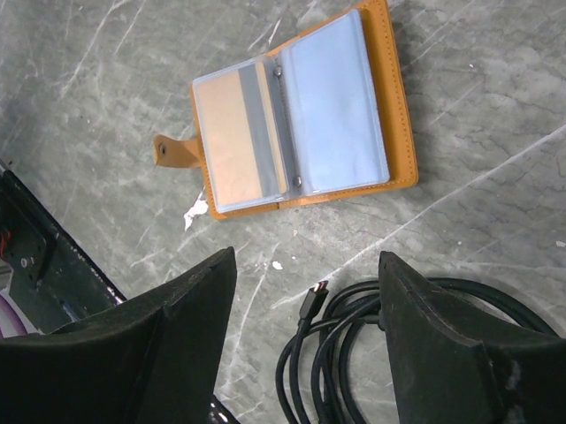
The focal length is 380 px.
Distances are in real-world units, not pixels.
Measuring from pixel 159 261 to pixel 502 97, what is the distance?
0.936 feet

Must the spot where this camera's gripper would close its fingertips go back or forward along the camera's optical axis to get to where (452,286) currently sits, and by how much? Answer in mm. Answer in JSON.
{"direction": "forward", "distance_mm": 53}

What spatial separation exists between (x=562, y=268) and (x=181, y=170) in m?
0.265

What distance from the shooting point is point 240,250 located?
0.953 feet

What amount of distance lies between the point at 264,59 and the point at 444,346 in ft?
0.724

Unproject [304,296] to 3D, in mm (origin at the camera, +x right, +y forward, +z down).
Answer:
(15, 265, 58)

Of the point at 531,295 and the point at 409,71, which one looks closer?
the point at 531,295

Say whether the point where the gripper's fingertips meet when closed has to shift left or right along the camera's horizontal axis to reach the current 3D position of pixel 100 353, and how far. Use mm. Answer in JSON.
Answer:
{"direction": "left", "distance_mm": 37}

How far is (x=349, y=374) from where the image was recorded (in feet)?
0.827

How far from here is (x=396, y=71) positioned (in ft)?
0.650

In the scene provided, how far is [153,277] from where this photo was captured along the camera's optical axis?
0.347m

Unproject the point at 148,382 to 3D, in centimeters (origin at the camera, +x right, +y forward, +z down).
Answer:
(-2.6, 7.7, 3.3)

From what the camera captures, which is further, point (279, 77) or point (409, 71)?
point (279, 77)

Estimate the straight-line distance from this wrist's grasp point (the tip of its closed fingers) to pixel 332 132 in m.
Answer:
0.098

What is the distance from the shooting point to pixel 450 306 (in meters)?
0.085

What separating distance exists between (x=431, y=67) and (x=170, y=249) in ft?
0.800

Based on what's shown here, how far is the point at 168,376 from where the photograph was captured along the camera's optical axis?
0.285 ft

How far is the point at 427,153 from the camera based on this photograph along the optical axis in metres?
0.209

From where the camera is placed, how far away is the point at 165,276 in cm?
33.9

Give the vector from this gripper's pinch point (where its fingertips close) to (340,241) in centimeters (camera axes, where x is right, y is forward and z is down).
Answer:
(2.8, 9.6, 0.1)

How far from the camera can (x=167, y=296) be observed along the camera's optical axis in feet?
0.322

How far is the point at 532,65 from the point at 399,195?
94 millimetres

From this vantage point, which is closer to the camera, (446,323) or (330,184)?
(446,323)

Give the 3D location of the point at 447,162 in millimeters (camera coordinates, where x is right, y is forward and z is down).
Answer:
(91, 204, -27)

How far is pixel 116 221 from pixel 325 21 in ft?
0.851

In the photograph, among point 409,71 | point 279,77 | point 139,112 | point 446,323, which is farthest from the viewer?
point 139,112

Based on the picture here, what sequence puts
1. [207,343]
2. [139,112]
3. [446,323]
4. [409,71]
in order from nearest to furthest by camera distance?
[446,323]
[207,343]
[409,71]
[139,112]
